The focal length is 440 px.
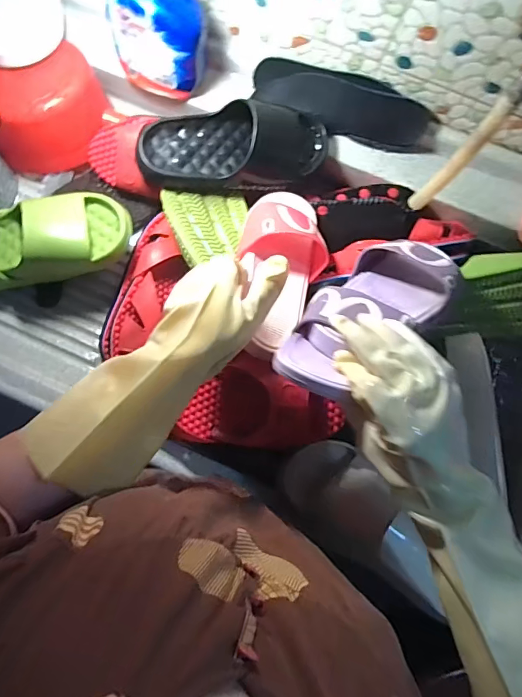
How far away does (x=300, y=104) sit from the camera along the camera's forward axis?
1.946 ft

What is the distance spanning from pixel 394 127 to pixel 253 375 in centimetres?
38.8

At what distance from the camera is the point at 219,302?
375 mm

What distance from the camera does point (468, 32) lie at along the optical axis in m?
0.467

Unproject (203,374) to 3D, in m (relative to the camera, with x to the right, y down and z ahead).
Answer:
(-0.050, 0.020, 0.370)

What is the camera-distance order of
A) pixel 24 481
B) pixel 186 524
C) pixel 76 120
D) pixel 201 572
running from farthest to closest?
pixel 76 120 > pixel 24 481 > pixel 186 524 > pixel 201 572

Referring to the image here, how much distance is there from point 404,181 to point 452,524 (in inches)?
17.48

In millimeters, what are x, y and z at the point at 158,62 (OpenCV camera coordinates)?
(-134, -372, 537)

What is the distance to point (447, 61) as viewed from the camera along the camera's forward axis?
0.507 metres

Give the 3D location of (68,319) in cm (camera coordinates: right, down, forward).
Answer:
(-27.0, -4.3, 59.4)

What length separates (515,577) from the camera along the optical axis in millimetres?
352

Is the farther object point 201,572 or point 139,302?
point 139,302

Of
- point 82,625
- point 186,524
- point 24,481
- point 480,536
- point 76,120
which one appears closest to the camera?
point 82,625

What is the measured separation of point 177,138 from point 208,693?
54.3 cm

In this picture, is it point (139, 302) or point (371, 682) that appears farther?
point (139, 302)

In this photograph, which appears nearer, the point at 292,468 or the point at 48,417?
the point at 48,417

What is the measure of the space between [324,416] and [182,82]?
46.5 centimetres

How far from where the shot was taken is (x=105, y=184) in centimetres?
61.7

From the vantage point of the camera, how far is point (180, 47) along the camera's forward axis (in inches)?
20.25

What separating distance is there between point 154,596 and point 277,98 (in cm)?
60.0

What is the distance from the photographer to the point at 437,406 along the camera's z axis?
1.143 ft

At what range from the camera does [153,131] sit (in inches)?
20.87

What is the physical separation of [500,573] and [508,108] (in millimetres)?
407
